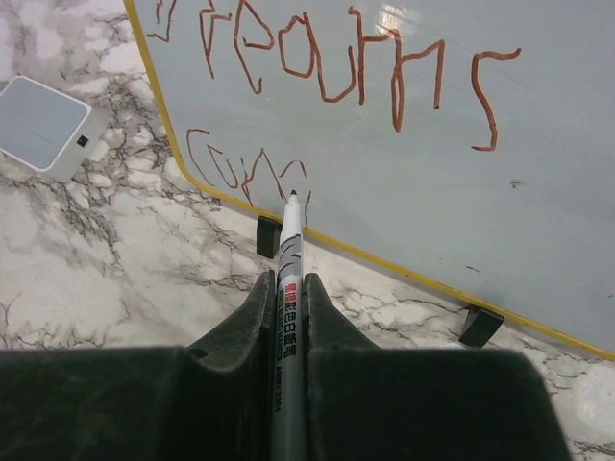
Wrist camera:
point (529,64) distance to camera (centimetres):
11.7
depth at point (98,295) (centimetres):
28.6
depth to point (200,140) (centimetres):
23.1
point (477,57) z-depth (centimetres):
12.3
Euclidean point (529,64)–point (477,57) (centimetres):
1.6
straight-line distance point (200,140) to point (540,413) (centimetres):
23.0
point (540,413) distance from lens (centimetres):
3.2
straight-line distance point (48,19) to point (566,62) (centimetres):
48.4
